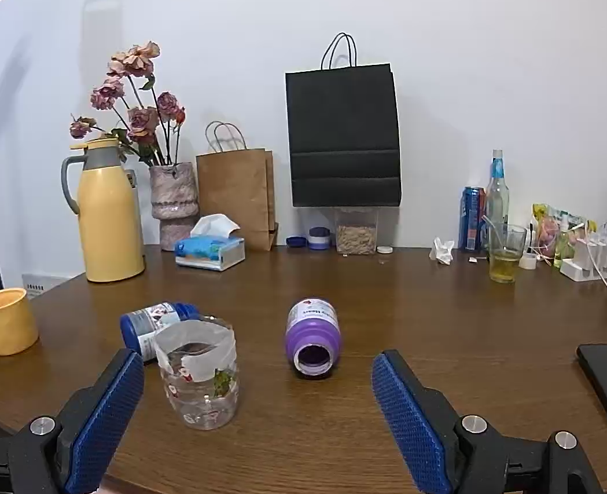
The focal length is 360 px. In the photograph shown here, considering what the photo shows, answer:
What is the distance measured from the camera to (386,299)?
59.0cm

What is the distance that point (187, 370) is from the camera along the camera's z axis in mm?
263

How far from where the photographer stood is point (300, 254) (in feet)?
2.897

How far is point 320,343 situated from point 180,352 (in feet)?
0.487

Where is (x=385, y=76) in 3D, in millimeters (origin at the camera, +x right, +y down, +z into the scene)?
(192, -377, 717)

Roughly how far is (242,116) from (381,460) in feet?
2.898

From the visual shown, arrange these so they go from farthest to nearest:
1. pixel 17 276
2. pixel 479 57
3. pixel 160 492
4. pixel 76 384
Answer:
pixel 17 276, pixel 479 57, pixel 76 384, pixel 160 492

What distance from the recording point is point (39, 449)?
0.056m

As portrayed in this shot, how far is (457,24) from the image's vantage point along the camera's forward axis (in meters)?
0.756

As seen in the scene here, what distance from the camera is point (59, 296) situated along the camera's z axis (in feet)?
1.959

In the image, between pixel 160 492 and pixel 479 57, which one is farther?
pixel 479 57

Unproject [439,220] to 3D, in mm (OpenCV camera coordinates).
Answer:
(367, -70, 909)

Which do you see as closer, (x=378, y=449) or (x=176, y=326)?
(x=378, y=449)

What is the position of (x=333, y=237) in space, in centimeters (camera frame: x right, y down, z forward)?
(8.1, -2.6, 96.2)

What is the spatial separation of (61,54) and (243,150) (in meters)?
0.854

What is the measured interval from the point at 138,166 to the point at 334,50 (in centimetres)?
65.6

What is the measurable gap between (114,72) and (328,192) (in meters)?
0.612

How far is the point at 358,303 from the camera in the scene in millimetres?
578

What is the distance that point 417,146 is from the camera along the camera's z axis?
870 millimetres

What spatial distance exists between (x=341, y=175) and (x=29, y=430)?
777 mm

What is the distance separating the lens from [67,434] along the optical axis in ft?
0.207

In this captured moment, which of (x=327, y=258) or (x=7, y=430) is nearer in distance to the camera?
(x=7, y=430)

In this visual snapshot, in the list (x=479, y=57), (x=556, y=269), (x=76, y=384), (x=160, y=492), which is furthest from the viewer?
(x=479, y=57)
